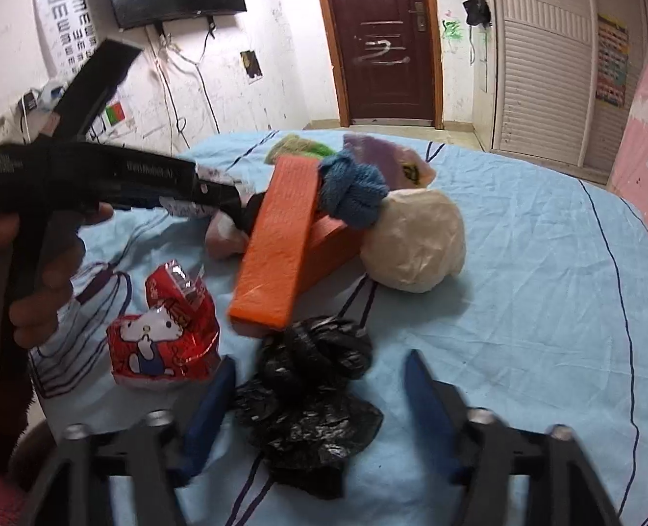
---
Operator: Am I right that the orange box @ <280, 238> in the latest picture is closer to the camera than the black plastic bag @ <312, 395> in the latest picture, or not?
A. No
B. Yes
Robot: A
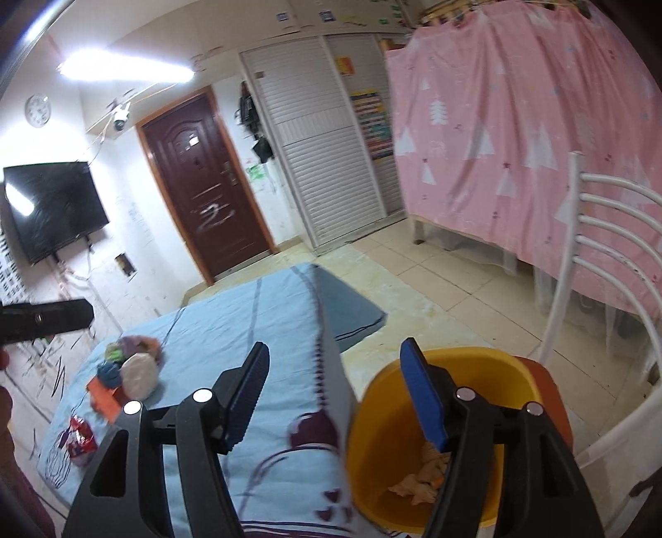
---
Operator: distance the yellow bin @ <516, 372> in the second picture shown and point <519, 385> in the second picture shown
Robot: 1.8 centimetres
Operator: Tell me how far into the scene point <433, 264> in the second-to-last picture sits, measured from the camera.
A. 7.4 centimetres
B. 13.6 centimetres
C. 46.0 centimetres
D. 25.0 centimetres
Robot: B
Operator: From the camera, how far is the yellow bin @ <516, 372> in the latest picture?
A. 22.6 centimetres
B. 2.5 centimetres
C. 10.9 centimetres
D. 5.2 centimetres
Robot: A
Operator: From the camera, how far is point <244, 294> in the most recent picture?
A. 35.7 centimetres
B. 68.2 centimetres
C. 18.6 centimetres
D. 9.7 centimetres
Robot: A
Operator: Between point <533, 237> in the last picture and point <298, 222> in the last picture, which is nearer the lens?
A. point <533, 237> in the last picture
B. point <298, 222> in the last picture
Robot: A
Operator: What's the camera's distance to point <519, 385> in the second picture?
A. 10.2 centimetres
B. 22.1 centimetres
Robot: B
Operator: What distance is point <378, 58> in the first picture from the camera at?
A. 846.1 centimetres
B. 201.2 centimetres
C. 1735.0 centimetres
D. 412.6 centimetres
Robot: B
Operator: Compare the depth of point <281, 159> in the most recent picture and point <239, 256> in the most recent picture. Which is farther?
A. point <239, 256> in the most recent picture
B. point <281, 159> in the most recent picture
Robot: A
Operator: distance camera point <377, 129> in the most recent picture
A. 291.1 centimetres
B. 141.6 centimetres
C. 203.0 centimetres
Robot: C
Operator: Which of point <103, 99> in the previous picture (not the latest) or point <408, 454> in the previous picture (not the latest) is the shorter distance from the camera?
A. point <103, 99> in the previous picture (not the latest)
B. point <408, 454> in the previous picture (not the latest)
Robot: B
